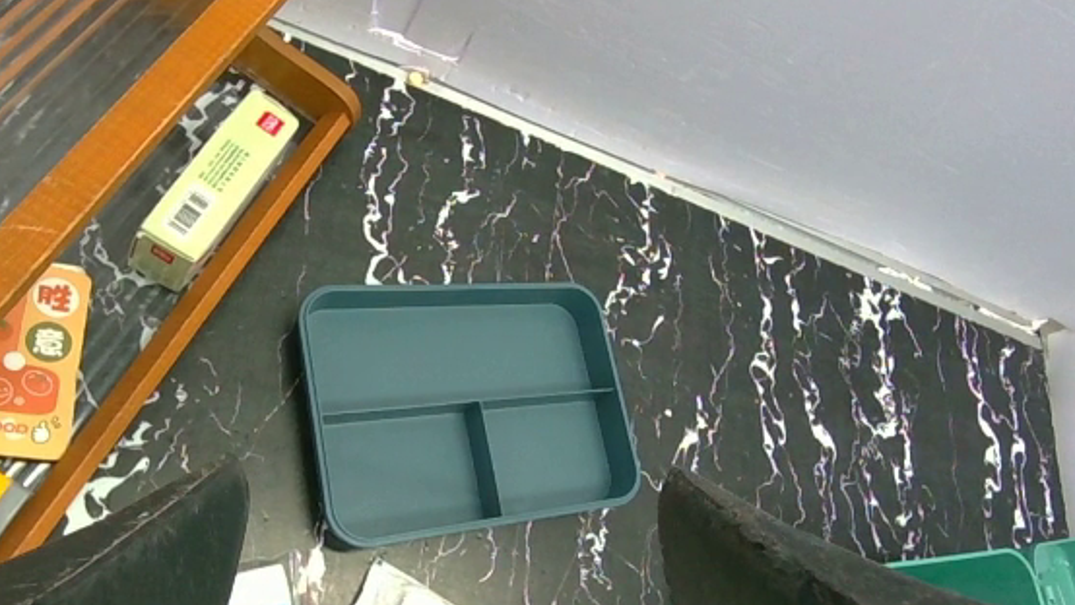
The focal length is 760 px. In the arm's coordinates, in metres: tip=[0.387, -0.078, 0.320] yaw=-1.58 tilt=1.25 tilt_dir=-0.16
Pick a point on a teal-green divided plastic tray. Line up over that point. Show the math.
Teal-green divided plastic tray: pixel (464, 402)
Where the gripper would land: (222, 592)
Offset right in the picture ≈ 0.129 m
Offset up in the picture ≈ 0.118 m
Picture right, in the arm's axes = (cos(yaw), sin(yaw)) = (cos(-1.58), sin(-1.58)) = (-0.009, -1.000)
Picture up, in the arm's axes = (-sin(yaw), cos(yaw)) = (1.000, -0.009)
Move = offset right × picture right + offset up × picture up = 0.129 × (-0.009, -1.000) + 0.118 × (1.000, -0.009) = (0.117, -0.130) m
Goal = tip + move = (0.387, -0.078) + (0.117, -0.130) = (0.504, -0.208) m
Length of the move = √(0.117² + (-0.130)²) = 0.175 m
Lined up already (within 0.02 m)? 0.175 ≥ 0.02, so no
